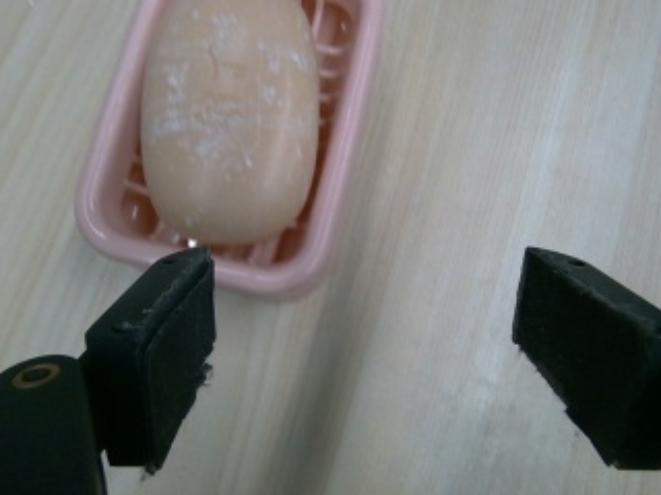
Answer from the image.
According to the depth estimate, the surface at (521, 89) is 18.4 cm from the camera.
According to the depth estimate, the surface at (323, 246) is 14.0 cm from the camera.
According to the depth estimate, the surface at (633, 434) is 7.1 cm from the camera.
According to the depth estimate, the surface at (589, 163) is 18.0 cm from the camera.
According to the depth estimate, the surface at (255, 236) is 14.0 cm from the camera.
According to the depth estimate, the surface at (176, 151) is 13.5 cm from the camera.
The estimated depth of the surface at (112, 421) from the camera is 6.9 cm.
